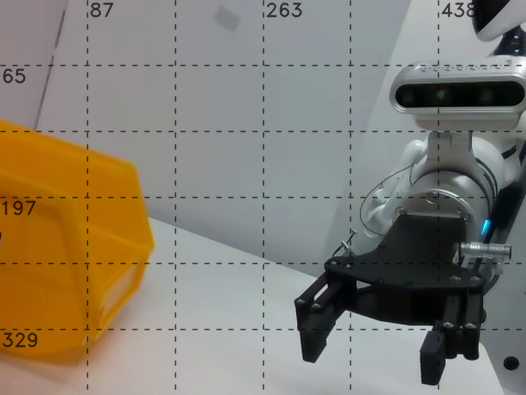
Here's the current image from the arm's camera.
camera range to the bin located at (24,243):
16.4 inches
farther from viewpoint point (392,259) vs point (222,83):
point (222,83)
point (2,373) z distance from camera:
16.6 inches
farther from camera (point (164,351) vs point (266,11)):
point (266,11)
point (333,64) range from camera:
32.2 inches
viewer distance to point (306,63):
32.3 inches
